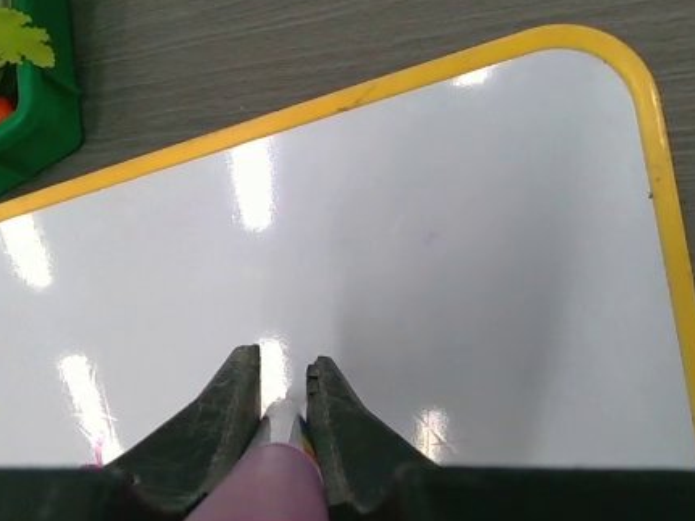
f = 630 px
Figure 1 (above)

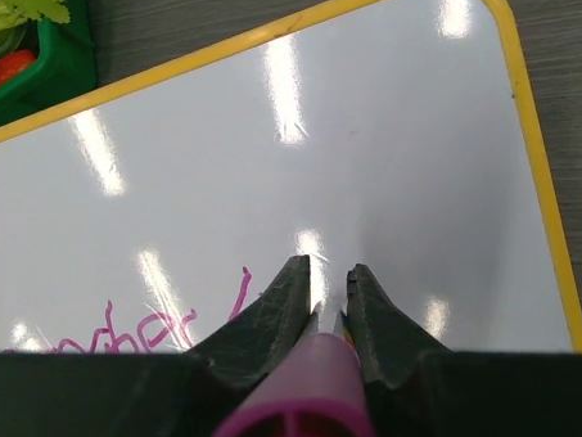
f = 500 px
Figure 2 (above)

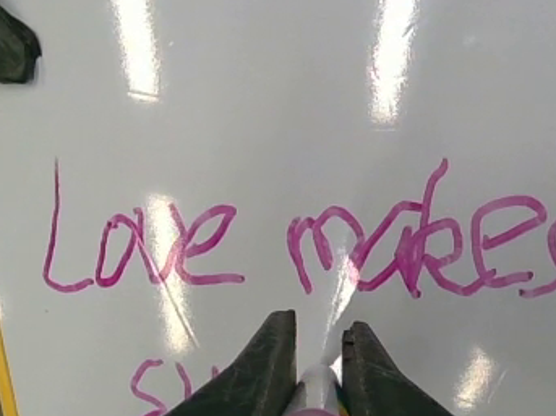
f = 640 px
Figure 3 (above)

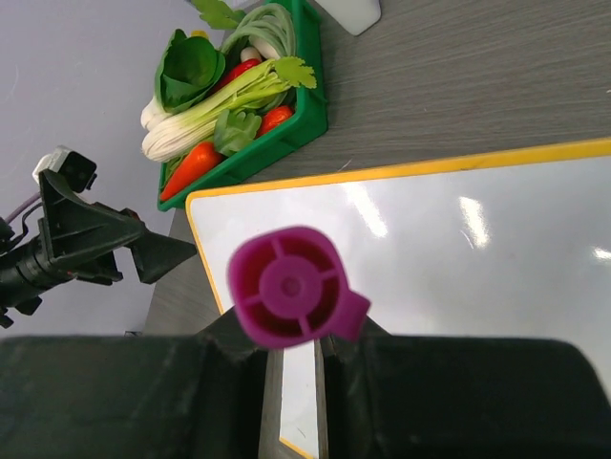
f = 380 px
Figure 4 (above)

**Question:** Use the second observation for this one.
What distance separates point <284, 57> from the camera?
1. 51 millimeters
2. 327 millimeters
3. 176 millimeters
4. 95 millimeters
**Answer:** 3

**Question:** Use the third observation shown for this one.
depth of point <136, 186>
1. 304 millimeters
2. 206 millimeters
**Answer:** 2

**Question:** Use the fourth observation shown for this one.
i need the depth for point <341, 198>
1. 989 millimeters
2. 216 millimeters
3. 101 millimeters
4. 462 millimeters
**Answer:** 2

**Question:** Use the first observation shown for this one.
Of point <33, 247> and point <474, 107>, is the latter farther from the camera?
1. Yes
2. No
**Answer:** 2

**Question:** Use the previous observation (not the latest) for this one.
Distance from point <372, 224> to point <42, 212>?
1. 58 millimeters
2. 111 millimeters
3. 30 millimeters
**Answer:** 2

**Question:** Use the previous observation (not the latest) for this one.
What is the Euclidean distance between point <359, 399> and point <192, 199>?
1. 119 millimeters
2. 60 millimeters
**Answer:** 1

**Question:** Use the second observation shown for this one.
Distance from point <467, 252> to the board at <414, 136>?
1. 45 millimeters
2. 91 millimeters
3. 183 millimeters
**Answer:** 1

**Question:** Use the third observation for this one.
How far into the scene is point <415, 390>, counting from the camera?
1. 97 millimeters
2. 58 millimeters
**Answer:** 1

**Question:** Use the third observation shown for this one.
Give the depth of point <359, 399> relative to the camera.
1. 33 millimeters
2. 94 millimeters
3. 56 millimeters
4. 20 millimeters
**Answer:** 2

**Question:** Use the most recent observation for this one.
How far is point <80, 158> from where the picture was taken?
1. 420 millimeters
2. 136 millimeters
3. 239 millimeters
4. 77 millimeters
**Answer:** 1

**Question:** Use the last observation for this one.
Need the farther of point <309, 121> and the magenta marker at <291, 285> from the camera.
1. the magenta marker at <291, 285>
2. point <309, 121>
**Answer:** 2

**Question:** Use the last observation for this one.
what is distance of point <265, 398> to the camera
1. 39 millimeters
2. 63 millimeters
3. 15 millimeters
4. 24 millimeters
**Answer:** 2

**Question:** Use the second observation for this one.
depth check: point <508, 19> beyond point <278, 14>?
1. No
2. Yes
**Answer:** 1

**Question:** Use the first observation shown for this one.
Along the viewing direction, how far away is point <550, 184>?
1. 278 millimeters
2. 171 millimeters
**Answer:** 2

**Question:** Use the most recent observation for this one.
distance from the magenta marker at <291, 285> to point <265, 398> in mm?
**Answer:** 19 millimeters

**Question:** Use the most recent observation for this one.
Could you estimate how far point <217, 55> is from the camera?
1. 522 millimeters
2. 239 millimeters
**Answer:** 1

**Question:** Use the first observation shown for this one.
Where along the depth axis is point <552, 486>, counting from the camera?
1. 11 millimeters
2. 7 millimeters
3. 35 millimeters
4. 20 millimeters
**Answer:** 3

